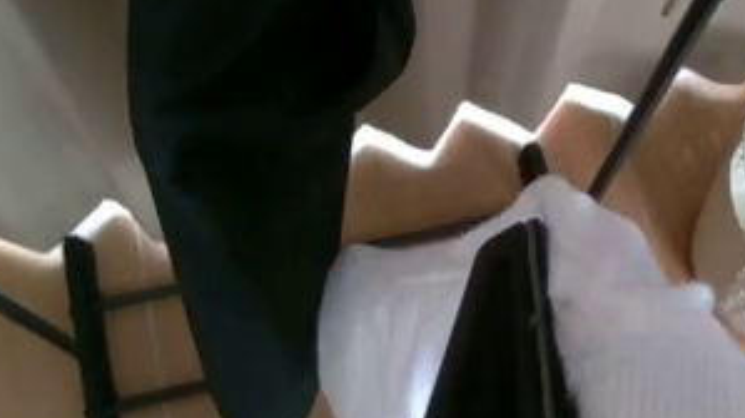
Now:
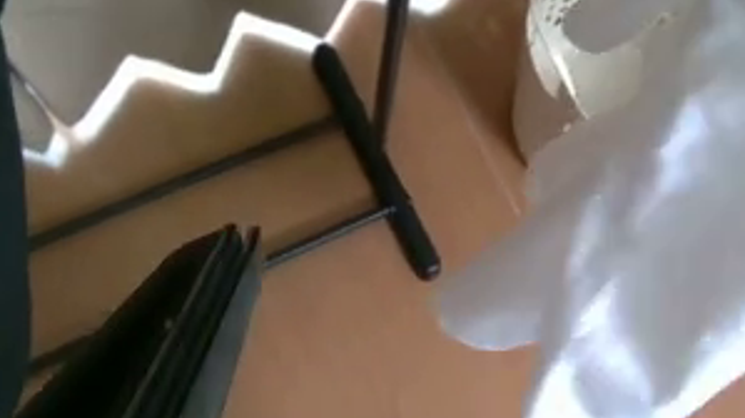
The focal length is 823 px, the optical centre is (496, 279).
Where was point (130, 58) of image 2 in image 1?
[365, 127]
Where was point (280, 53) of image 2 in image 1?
[491, 142]
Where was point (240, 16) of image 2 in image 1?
[464, 104]
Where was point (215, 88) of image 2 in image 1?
[430, 164]
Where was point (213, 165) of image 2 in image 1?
[416, 231]
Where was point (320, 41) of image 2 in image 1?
[530, 136]
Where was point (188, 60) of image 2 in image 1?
[412, 137]
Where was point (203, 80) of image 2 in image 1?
[421, 156]
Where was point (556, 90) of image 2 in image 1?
out of view
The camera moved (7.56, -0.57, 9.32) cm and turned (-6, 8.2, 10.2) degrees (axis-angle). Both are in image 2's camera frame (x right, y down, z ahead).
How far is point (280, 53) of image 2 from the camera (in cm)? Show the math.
In image 1: (491, 142)
Lens distortion: small
With the camera's turn undone = (491, 142) rotated by (6, -8.2, -10.2) degrees = (338, 63)
Shift in x = 338 - 280 = 58 px
Pixels from centre = 338 - 496 = -158 px
Depth = (focal length × move right - pixels from centre × move ahead) / shift = (823 × 7.56 - (-158) × 9.32) / 58 = (6221.88 - (-1472.56)) / 58 = 7694.44 / 58 = 132.7 cm
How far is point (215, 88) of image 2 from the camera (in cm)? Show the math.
In image 1: (430, 164)
Lens distortion: small
With the camera's turn undone = (430, 164) rotated by (6, -8.2, -10.2) degrees = (279, 96)
Shift in x = 279 - 215 = 64 px
Pixels from centre = 279 - 496 = -217 px
Depth = (focal length × move right - pixels from centre × move ahead) / shift = (823 × 7.56 - (-217) × 9.32) / 64 = (6221.88 - (-2022.44)) / 64 = 8244.32 / 64 = 128.8 cm
